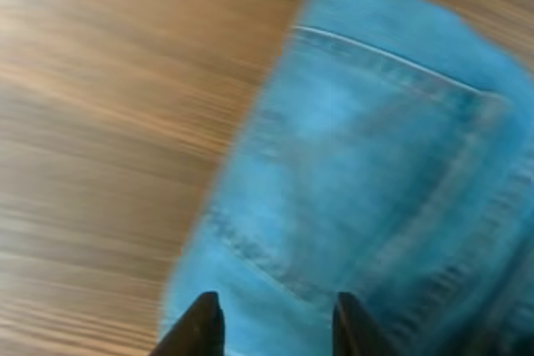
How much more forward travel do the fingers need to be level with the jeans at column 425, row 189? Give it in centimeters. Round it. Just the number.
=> 21
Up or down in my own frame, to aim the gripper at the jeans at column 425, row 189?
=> down
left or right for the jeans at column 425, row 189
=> right
